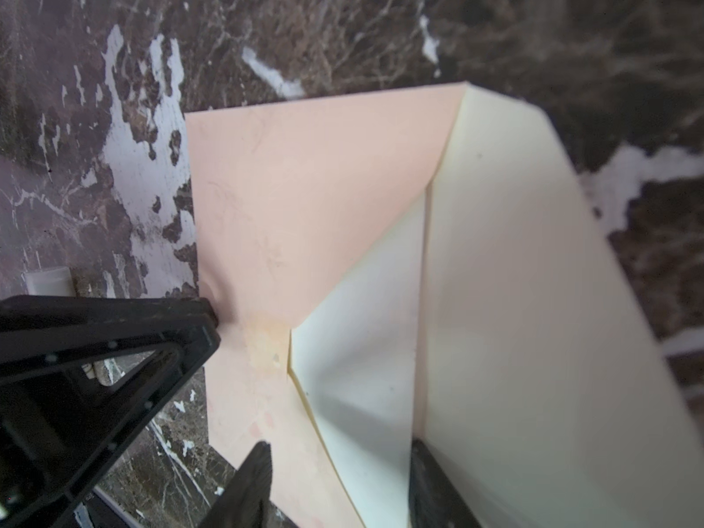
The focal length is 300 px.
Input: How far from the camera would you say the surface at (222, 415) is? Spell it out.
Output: Fifteen centimetres.
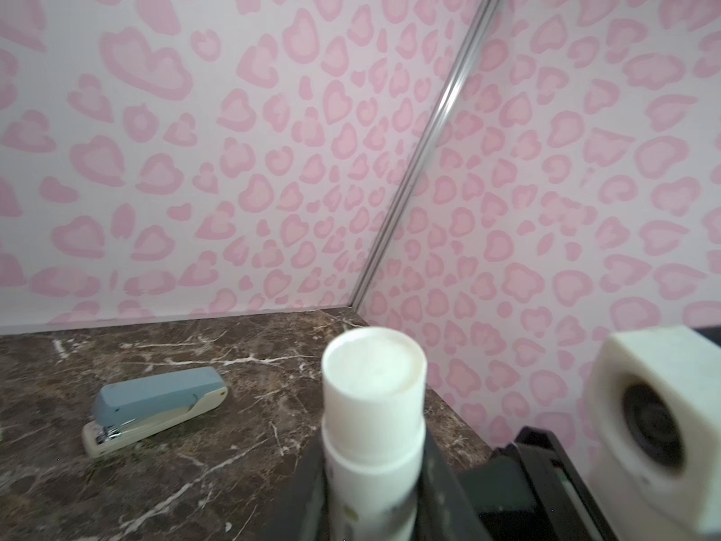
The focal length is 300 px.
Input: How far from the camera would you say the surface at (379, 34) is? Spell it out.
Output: Sixty-one centimetres.
